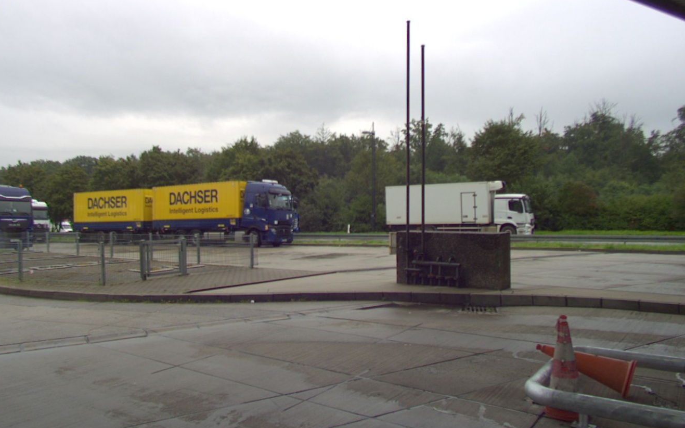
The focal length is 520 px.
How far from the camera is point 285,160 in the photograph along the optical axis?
53743 mm

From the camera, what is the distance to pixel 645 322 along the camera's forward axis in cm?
769

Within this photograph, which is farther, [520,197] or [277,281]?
[520,197]

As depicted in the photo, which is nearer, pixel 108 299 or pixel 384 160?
pixel 108 299

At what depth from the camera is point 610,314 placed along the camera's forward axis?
8229mm

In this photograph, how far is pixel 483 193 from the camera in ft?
120

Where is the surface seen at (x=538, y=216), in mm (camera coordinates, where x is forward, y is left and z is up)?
(41932, -15066, -182)

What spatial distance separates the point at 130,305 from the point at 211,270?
172 inches

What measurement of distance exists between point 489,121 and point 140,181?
3861 cm

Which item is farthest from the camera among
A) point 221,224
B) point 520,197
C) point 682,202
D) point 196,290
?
point 682,202

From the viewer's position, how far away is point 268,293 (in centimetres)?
962

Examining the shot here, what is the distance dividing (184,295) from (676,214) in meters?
39.2

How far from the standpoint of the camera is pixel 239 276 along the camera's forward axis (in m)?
12.4

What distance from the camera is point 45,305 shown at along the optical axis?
367 inches

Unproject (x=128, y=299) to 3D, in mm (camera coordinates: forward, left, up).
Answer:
(9533, 4076, -1587)

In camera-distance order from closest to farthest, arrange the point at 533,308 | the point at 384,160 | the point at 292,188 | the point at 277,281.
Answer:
1. the point at 533,308
2. the point at 277,281
3. the point at 384,160
4. the point at 292,188

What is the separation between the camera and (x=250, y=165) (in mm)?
52922

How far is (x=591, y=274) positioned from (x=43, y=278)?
1406 centimetres

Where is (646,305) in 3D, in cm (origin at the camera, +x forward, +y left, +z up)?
(854, -468, -138)

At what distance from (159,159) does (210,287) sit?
52.7m

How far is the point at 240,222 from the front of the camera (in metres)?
31.3

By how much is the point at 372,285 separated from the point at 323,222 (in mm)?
43202

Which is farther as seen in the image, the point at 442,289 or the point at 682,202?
the point at 682,202
